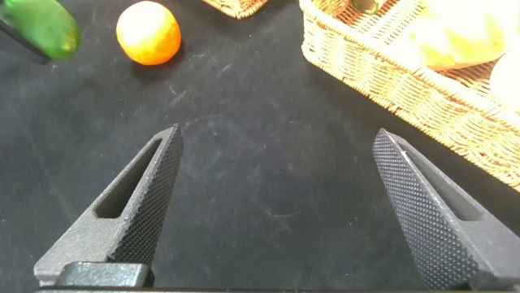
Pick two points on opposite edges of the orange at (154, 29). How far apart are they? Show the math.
True size ≈ 7.3 cm
Edges: (121, 47), (176, 19)
Apparent size = √((176 − 121)² + (47 − 19)²) = 62 px
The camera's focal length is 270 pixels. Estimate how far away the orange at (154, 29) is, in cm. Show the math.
Distance = focal length × true size / apparent size = 270 × 7.3 / 62 = 31.8 cm
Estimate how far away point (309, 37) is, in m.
0.279
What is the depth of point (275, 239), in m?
0.239
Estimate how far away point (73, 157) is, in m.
0.313
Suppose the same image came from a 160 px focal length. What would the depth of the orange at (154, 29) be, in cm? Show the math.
Distance = focal length × true size / apparent size = 160 × 7.3 / 62 = 18.8 cm
